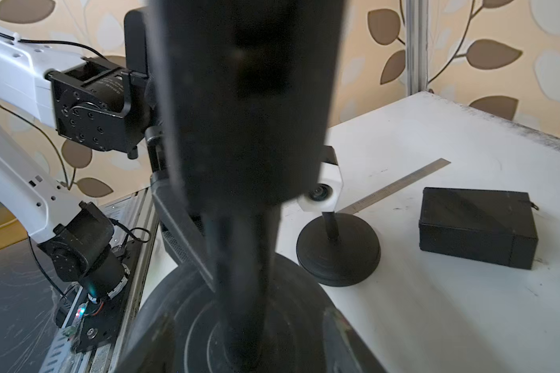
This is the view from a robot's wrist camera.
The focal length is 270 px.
gripper tip distance to the black box at x=477, y=225:
32 cm
the smaller stand at x=337, y=243 depth value:
37 cm
the smaller stand at x=337, y=243 left-right relation to gripper:
right
